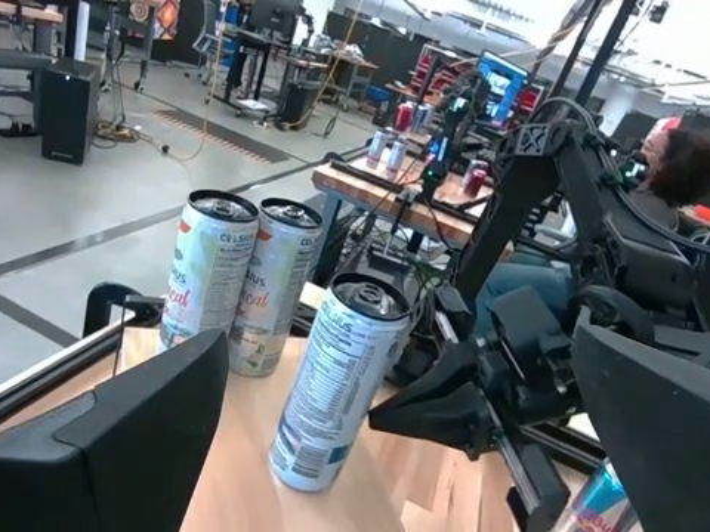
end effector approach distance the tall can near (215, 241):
0.23 m
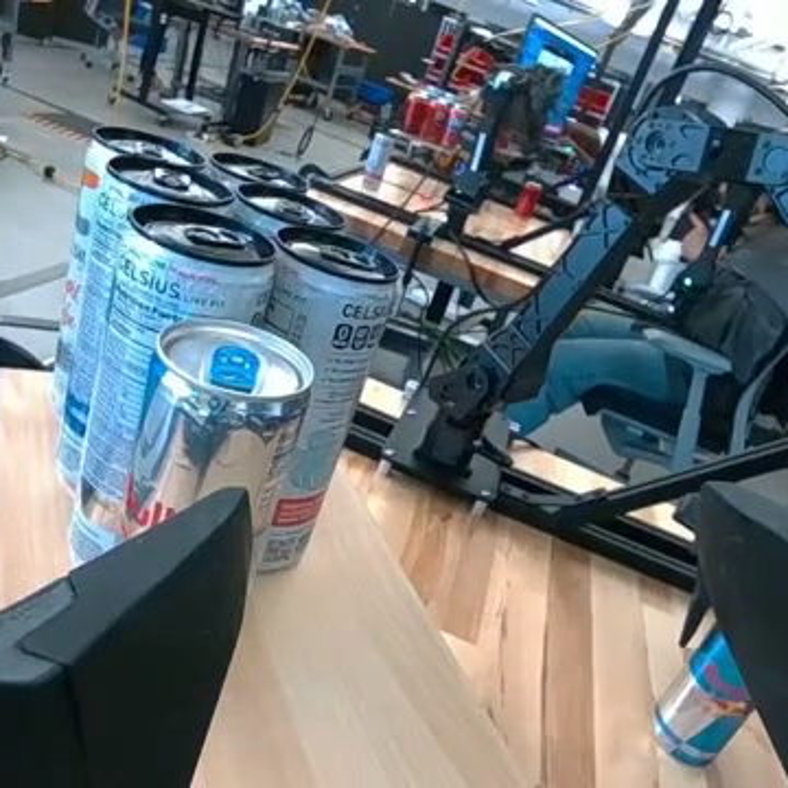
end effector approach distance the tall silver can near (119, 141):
0.26 m
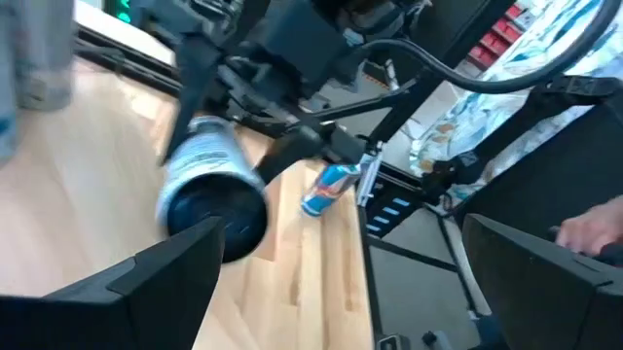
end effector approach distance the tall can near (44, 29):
0.18 m
